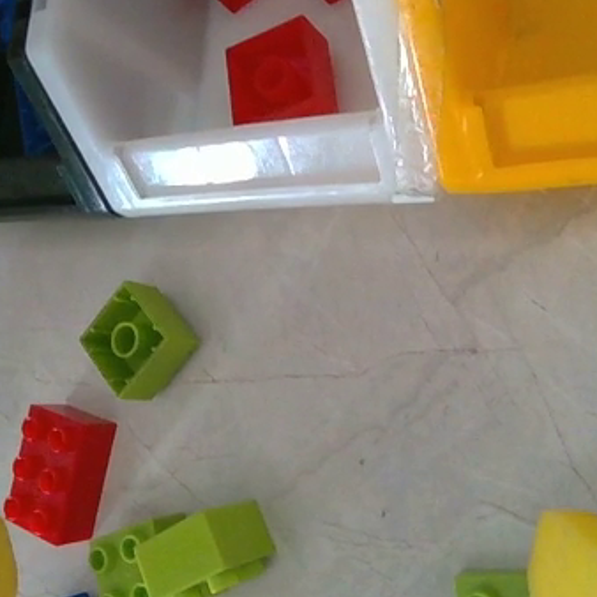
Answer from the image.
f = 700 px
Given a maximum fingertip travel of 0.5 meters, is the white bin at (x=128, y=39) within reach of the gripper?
yes

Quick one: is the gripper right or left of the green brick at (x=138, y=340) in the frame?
right

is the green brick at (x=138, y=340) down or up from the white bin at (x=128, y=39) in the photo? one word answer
down

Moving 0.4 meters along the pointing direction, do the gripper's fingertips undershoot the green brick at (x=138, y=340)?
no

